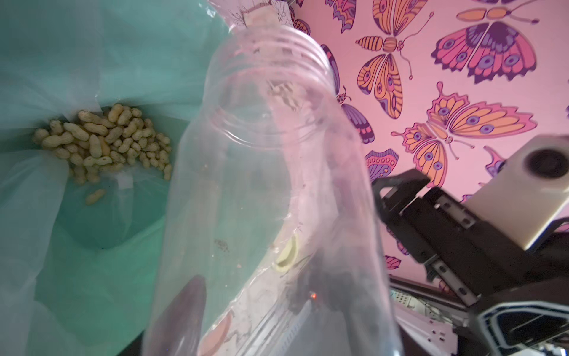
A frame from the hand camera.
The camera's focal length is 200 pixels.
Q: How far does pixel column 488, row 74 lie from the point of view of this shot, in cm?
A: 41.9
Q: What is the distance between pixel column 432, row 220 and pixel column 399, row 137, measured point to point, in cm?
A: 43.3
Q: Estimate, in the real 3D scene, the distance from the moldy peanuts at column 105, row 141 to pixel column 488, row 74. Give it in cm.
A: 71.5
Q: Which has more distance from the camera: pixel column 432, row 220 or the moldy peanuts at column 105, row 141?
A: moldy peanuts at column 105, row 141
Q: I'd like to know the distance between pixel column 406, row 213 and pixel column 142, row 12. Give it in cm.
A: 30.0
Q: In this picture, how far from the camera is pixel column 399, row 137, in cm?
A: 57.3
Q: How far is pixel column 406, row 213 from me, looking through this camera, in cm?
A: 23.0
